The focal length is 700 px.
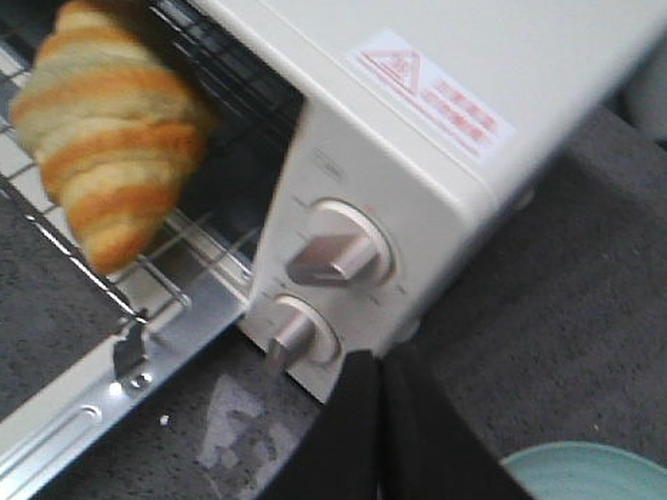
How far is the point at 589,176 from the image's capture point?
51.0 cm

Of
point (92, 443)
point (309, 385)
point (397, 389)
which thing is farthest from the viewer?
point (309, 385)

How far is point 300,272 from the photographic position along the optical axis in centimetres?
24.0

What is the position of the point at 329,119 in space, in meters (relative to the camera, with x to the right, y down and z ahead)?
(-0.001, -0.040, 0.213)

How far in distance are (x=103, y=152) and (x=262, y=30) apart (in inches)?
3.97

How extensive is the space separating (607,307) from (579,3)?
0.24 m

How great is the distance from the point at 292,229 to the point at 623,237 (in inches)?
12.33

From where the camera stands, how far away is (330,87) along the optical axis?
8.37 inches

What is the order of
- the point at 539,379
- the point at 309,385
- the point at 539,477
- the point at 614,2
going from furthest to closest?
the point at 539,379 > the point at 539,477 > the point at 309,385 > the point at 614,2

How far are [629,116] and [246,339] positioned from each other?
38.4 cm

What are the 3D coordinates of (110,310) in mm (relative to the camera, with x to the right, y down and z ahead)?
(-114, 31, 373)

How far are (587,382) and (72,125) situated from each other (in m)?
0.32

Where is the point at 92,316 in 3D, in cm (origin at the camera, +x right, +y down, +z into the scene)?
(-12.1, 3.3, 36.9)

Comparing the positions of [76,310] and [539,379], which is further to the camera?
[539,379]

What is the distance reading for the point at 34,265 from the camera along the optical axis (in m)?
0.38

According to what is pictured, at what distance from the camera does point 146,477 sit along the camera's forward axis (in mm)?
335

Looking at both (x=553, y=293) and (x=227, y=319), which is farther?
(x=553, y=293)

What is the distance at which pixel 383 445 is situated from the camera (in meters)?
0.09

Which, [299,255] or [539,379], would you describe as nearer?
[299,255]

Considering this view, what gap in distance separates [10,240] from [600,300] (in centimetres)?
35.2

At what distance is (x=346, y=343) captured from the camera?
0.948ft

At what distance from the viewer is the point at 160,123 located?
29.7cm

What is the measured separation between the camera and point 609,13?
273mm
